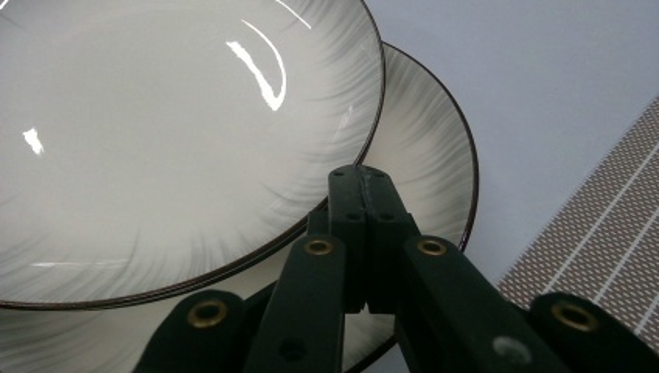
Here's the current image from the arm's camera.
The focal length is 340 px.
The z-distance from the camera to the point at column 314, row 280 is 6.2 cm.
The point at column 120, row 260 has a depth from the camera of 12.3 cm.
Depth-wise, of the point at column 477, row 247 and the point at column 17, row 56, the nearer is the point at column 477, row 247.
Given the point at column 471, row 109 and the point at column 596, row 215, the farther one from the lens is the point at column 471, row 109.
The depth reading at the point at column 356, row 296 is 7.9 cm.
